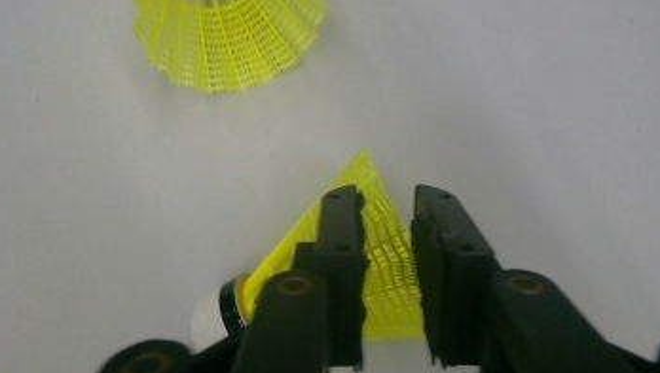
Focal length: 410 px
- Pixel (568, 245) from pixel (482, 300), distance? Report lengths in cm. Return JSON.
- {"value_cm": 11.7}
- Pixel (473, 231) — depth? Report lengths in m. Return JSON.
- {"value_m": 0.081}
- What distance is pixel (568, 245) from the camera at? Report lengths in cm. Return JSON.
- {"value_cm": 16.6}
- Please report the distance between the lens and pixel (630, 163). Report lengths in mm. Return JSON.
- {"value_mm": 174}
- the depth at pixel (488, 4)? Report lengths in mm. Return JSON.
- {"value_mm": 187}
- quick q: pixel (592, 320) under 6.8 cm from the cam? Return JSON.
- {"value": false}
